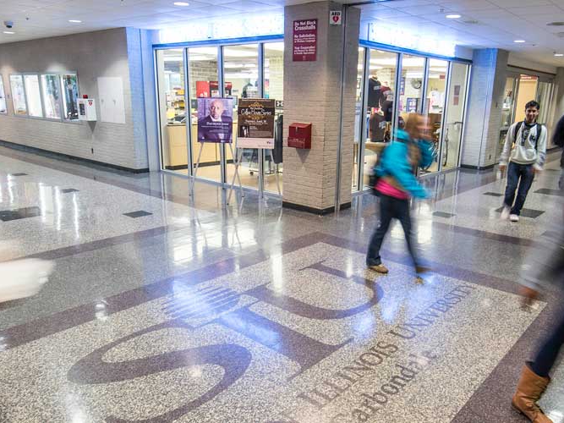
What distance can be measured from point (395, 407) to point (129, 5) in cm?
588

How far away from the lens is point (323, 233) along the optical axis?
17.6 feet

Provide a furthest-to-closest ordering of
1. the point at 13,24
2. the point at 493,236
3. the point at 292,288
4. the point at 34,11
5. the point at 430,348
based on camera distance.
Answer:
1. the point at 13,24
2. the point at 34,11
3. the point at 493,236
4. the point at 292,288
5. the point at 430,348

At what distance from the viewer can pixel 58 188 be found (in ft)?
25.1

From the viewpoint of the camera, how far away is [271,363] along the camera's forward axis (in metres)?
2.78

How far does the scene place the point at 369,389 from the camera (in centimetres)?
251

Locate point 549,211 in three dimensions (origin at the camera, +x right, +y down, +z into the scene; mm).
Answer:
(3755, 4, 6404)

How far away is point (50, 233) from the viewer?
532 centimetres

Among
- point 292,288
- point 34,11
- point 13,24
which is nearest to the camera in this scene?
point 292,288

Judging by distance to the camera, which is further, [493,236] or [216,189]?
[216,189]

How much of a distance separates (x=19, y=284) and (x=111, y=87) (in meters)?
8.29

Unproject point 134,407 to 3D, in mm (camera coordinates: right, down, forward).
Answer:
(-730, 974, 2409)

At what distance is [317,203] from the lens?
20.3 feet

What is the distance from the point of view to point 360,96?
685 centimetres

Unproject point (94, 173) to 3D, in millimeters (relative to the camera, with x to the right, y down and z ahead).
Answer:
(-3485, -722, 9099)

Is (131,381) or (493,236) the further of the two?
(493,236)

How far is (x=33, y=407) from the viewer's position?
2425mm

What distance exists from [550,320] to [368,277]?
56.4 inches

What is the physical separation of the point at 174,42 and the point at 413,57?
4156mm

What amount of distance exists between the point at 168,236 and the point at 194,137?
4.37m

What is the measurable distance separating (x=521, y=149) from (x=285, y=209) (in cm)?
309

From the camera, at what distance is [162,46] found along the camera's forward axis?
8649 mm

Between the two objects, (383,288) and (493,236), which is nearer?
(383,288)
